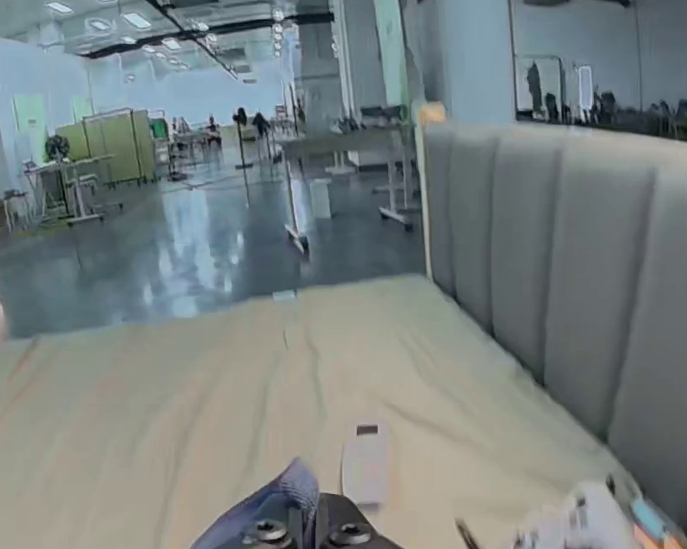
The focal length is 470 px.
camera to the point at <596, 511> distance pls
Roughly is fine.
roughly 14 inches
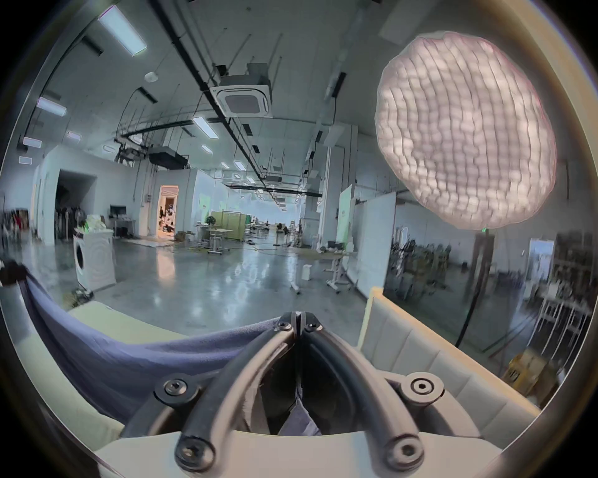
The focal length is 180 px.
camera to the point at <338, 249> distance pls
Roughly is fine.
roughly 135 inches
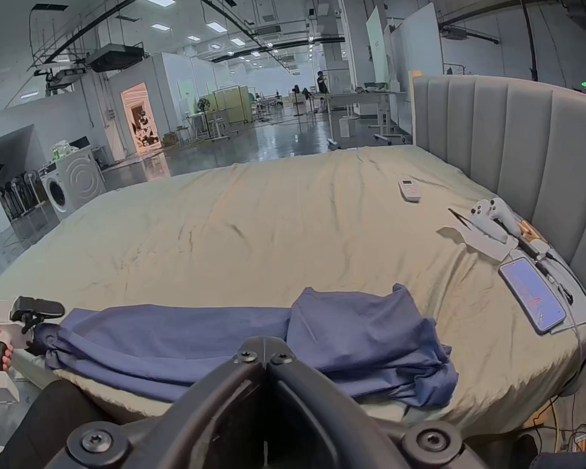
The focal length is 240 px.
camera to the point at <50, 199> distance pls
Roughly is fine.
roughly 79 inches
